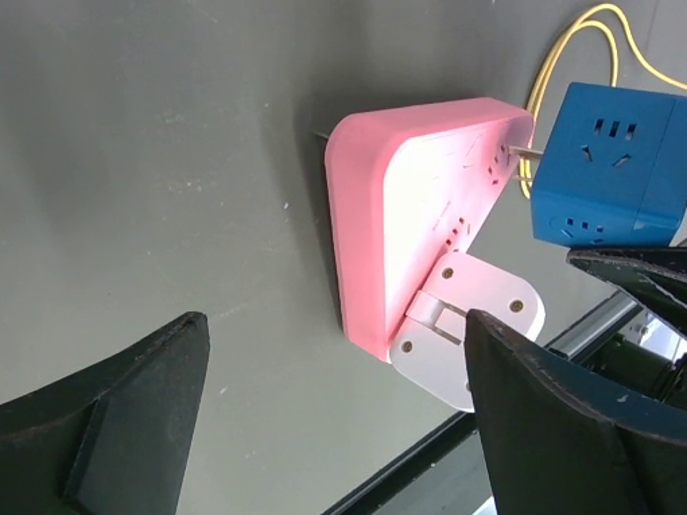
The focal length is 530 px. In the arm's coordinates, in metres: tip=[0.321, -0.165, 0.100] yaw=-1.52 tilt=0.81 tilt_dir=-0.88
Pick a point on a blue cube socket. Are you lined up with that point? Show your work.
Blue cube socket: pixel (623, 165)
Going straight down, the gripper lands at: (198, 238)
Offset right in the image ≈ 0.144 m
Offset up in the image ≈ 0.024 m
Image right, in the arm's axes = (cos(yaw), sin(yaw)) = (cos(-1.52), sin(-1.52)) = (0.051, -0.999)
Image up, in the arm's axes = (-sin(yaw), cos(yaw)) = (0.999, 0.051)
Move = offset right · image right + offset up · image up = 0.144 · (0.051, -0.999) + 0.024 · (0.999, 0.051) = (0.031, -0.143) m
Target = tip + move = (0.321, -0.165) + (0.031, -0.143) = (0.352, -0.308) m
Length of the move = √(0.031² + (-0.143)²) = 0.146 m
Lined up (within 0.02 m)? 0.146 ≥ 0.02, so no
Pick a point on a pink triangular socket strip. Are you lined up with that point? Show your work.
Pink triangular socket strip: pixel (419, 174)
Going straight down, the gripper lands at: (198, 238)
Offset right in the image ≈ 0.077 m
Offset up in the image ≈ 0.021 m
Image right, in the arm's axes = (cos(yaw), sin(yaw)) = (cos(-1.52), sin(-1.52)) = (0.051, -0.999)
Image up, in the arm's axes = (-sin(yaw), cos(yaw)) = (0.999, 0.051)
Move = offset right · image right + offset up · image up = 0.077 · (0.051, -0.999) + 0.021 · (0.999, 0.051) = (0.025, -0.076) m
Target = tip + move = (0.321, -0.165) + (0.025, -0.076) = (0.346, -0.241) m
Length of the move = √(0.025² + (-0.076)²) = 0.080 m
Lined up (within 0.02 m)? 0.080 ≥ 0.02, so no
